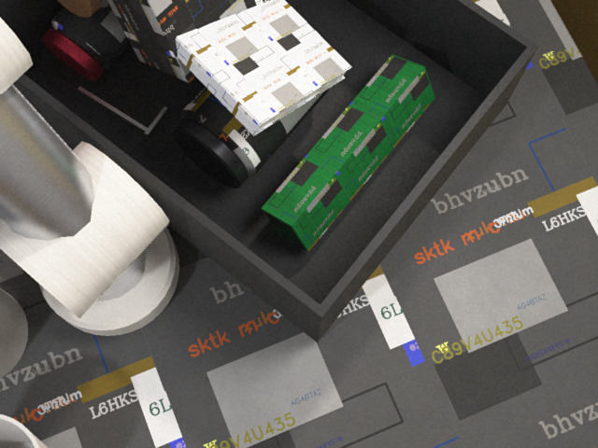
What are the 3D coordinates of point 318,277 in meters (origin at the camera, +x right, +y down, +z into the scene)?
(0.018, 0.049, 0.810)

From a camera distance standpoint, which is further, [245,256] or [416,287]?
[416,287]

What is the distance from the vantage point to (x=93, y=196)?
2.121 feet

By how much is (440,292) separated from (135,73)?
1.199 feet

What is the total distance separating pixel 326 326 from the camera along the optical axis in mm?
765

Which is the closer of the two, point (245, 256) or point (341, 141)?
point (245, 256)

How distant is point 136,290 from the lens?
772mm

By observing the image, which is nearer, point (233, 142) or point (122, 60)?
point (233, 142)

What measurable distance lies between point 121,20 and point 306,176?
20.8 centimetres

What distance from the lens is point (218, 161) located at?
0.768 metres

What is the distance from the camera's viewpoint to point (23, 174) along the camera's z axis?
23.27 inches

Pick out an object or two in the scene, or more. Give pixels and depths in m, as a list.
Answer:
- hex key (123, 115): 0.848 m

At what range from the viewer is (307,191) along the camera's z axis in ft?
2.554

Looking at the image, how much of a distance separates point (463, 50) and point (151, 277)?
355mm

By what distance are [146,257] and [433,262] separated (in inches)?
10.34

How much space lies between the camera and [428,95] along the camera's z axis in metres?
0.834

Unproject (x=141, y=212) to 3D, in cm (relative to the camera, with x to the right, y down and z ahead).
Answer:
(-11.8, -0.9, 66.3)

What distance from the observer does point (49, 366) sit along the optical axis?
78.7 cm
